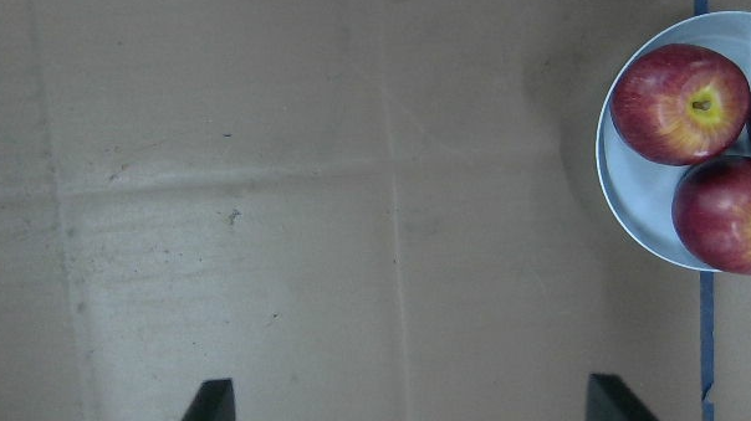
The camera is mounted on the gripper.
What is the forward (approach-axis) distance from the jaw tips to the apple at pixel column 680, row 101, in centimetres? Around 20.2 centimetres.
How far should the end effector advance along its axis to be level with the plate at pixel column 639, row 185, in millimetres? Around 262 millimetres.
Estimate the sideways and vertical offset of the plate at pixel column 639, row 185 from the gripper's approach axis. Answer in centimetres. 18.6 centimetres right / 2.7 centimetres up.
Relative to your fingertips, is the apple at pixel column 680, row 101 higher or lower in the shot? Higher.
